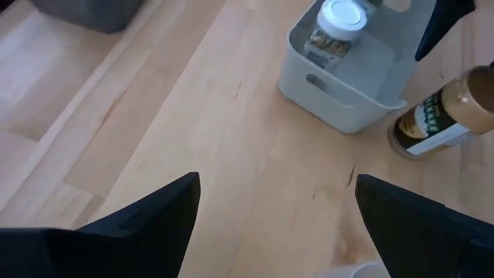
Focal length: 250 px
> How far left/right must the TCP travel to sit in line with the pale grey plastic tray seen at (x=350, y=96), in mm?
Right 92 millimeters.
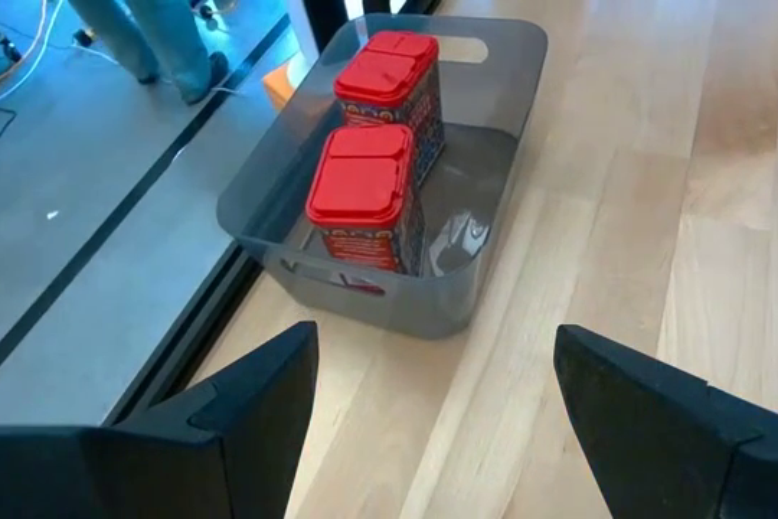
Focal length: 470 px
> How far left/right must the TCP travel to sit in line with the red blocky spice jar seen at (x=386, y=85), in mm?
Left 9 millimeters.
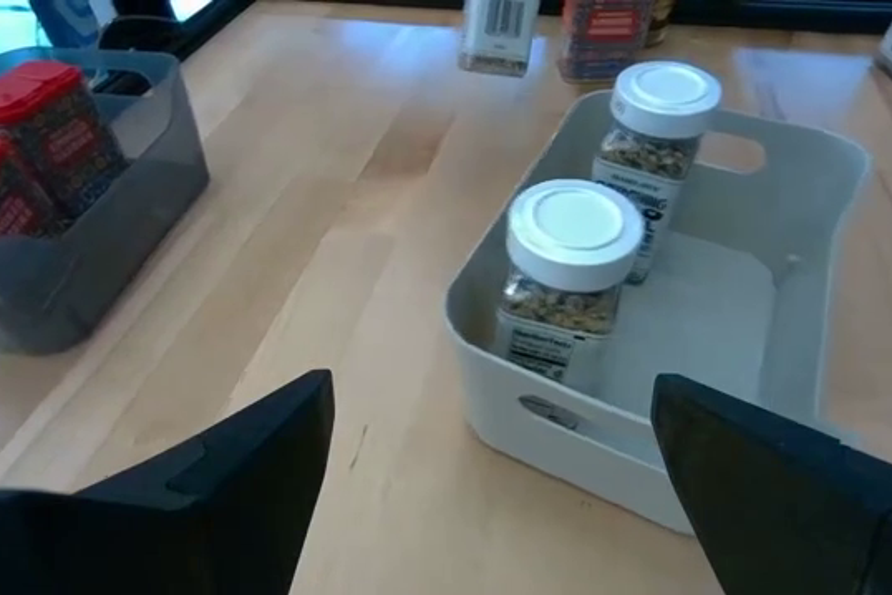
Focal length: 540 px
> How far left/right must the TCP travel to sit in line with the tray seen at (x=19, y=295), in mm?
Left 211 millimeters.
